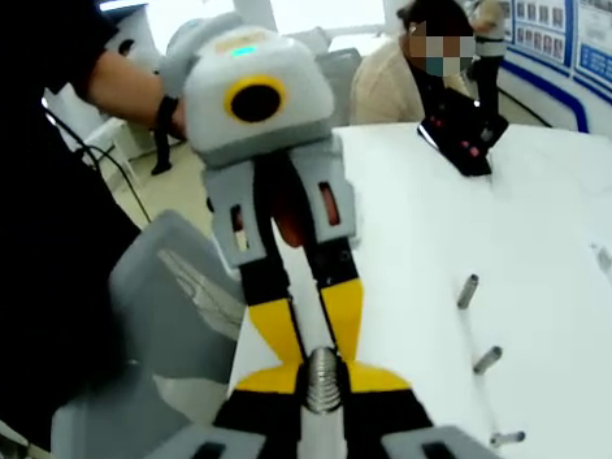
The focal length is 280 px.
depth reading for the spot at (x=363, y=31): 3.215 metres
the spot at (x=407, y=252) distance from viewpoint: 0.371 metres
viewer distance to the spot at (x=295, y=34): 3.309 metres
camera range gap the spot at (x=295, y=295) over the spot at (x=268, y=154): 0.211 metres
depth to the spot at (x=224, y=350): 0.362 metres
